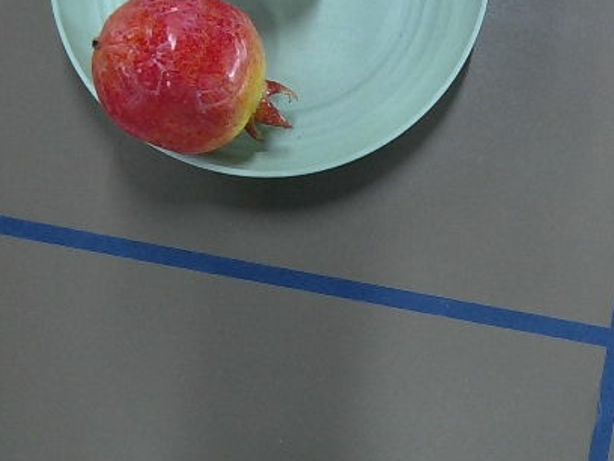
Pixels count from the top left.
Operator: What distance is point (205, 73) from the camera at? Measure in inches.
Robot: 12.4 inches
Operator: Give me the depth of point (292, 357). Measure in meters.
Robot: 0.381 meters
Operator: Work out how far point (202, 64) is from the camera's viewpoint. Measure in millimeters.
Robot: 313 millimeters
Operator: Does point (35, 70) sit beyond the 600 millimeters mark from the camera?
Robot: no
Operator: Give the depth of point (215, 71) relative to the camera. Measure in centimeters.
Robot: 31.6 centimeters
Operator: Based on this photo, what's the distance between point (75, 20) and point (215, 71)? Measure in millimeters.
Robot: 110 millimeters
